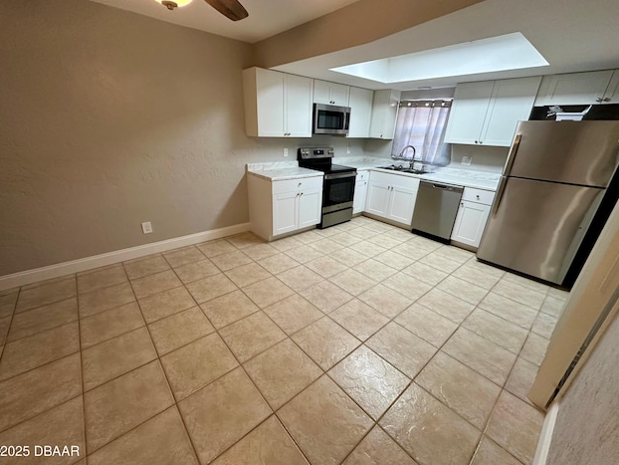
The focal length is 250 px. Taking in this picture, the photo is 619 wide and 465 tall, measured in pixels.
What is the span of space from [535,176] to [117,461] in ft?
12.6

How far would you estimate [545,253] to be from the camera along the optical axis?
269 centimetres

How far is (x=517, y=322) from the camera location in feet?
7.20

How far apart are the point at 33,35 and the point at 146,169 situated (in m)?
1.24

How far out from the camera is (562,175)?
2.45 m

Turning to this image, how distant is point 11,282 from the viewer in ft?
7.64

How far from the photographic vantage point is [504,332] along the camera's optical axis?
2074 millimetres

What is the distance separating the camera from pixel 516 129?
8.61 feet

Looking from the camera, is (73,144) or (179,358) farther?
(73,144)

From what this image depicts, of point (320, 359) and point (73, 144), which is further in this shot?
point (73, 144)

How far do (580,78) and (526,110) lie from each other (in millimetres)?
447

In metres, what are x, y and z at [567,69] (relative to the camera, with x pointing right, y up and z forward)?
(2.52, 1.59, 2.51)

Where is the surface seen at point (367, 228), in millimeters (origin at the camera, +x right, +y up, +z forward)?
(934, 65, 4107)

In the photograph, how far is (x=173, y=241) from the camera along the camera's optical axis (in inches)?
126

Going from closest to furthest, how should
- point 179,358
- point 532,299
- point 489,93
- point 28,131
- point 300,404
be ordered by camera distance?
1. point 300,404
2. point 179,358
3. point 28,131
4. point 532,299
5. point 489,93

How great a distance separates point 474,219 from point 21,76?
470 cm

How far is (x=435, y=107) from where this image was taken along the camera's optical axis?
13.0 feet

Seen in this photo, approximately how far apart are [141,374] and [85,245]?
1816 mm

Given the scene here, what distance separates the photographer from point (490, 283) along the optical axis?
2.75 meters

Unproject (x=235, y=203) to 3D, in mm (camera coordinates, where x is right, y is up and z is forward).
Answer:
(-1063, 412, 3620)

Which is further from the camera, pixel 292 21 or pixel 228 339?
pixel 292 21

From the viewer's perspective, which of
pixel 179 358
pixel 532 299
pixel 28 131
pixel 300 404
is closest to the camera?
pixel 300 404

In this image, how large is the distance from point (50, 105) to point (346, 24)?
2606 millimetres
